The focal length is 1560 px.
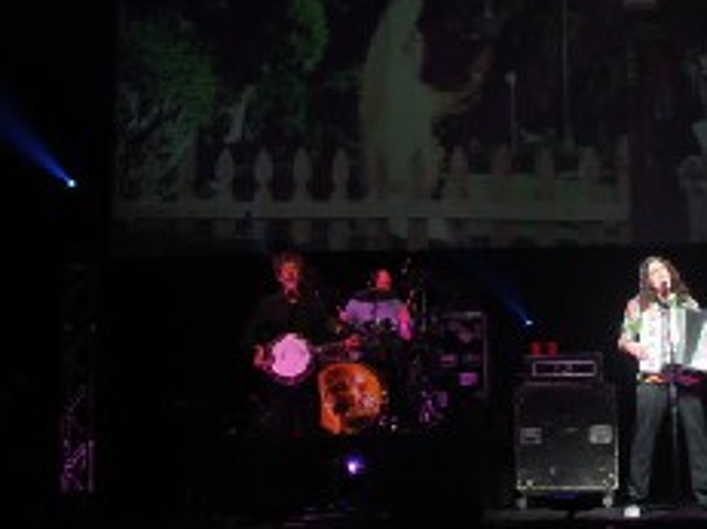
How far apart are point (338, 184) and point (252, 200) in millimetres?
673

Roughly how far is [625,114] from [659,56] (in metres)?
0.53

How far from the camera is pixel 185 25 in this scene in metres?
12.5

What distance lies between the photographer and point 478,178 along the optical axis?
12.0m

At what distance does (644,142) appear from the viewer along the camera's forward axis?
1188cm

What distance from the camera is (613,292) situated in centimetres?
1227

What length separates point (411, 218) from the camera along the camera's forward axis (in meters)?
12.1

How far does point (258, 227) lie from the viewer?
40.2 feet

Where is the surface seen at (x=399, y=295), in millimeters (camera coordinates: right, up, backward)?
(338, -226, -11644)

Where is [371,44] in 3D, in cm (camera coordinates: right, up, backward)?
(14, 173, -1233)

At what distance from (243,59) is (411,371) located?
301cm

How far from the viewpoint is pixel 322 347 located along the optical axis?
1088 cm

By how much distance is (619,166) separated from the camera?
1190cm

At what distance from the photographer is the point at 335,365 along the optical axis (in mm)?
10928

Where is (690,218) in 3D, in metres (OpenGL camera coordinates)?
(2.56, 0.34, -11.79)
